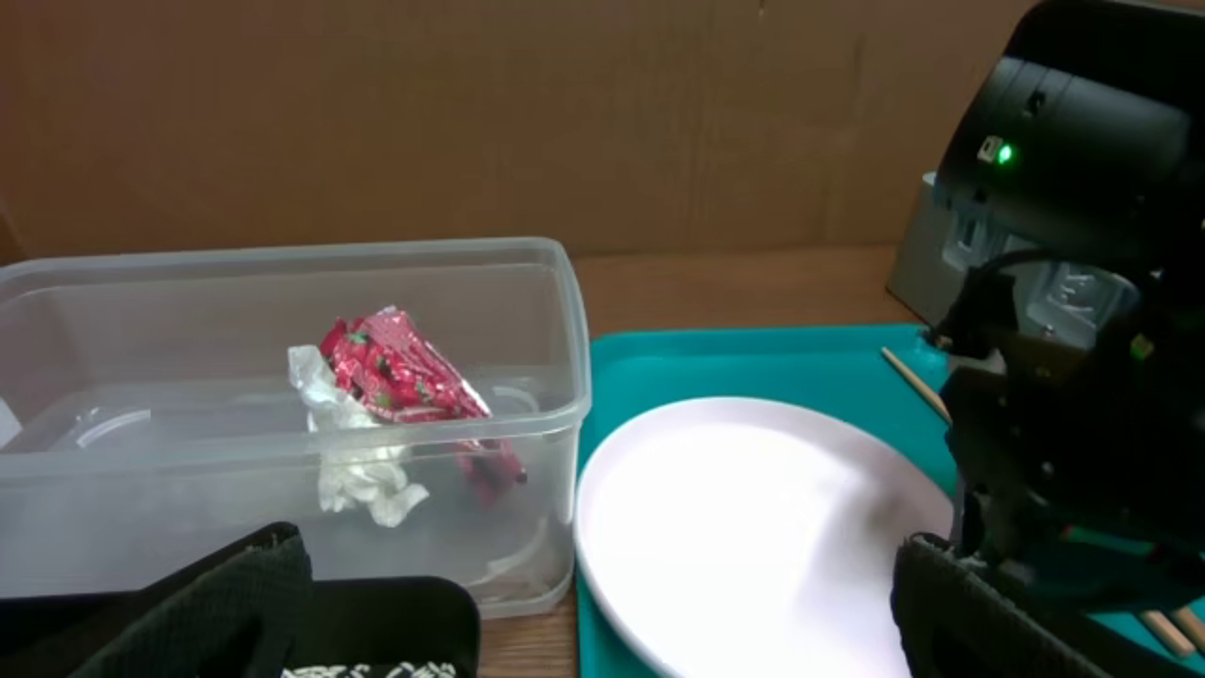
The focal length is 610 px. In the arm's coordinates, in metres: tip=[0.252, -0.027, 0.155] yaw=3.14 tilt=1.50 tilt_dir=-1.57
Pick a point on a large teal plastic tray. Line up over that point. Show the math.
Large teal plastic tray: pixel (818, 368)
Where the gripper would land: below the picture
Error right in the picture ≈ 0.155 m
Error up in the picture ≈ 0.301 m
Picture right, in the arm's axes = (cos(yaw), sin(yaw)) = (cos(3.14), sin(3.14)) = (-1.000, 0.002)
Picture up, in the arm's axes = (-sin(yaw), cos(yaw)) = (-0.002, -1.000)
Move = error right · picture right + error up · picture up = 0.155 · (-1.000, 0.002) + 0.301 · (-0.002, -1.000) = (-0.156, -0.301) m
Target = tip + move = (0.252, -0.027) + (-0.156, -0.301) = (0.096, -0.328) m
Length of the move = √((-0.156)² + (-0.301)²) = 0.339 m
Lined up to begin with (within 0.02 m)? 0.339 ≥ 0.02, so no
